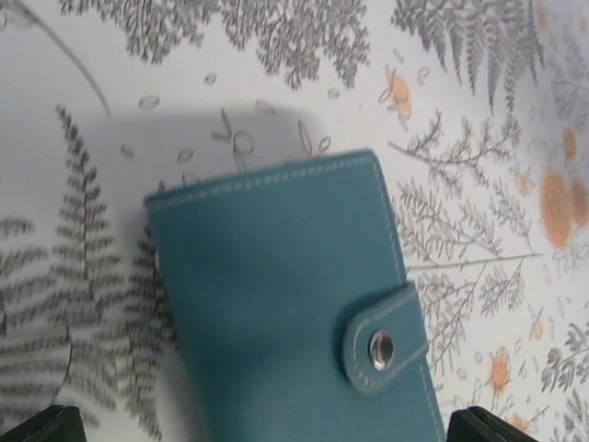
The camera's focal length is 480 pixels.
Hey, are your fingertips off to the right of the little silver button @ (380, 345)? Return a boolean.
False
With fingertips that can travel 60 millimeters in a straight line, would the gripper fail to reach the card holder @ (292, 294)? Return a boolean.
False
